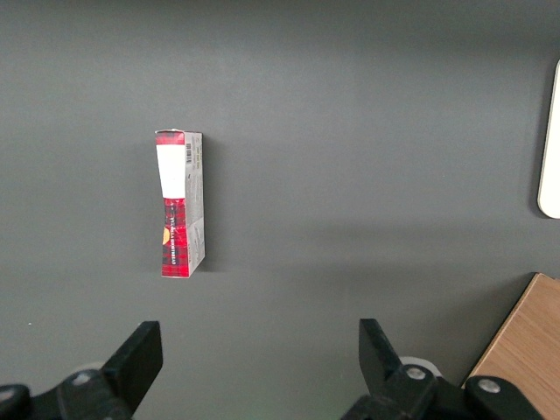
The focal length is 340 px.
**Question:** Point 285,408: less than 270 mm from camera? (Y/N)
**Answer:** N

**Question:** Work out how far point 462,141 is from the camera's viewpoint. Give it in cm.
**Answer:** 52.7 cm

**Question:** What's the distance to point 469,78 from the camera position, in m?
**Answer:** 0.507 m

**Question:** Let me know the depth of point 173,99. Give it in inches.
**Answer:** 20.2 in

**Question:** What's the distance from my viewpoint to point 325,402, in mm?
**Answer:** 634 mm

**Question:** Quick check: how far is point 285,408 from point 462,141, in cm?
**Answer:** 56.4 cm

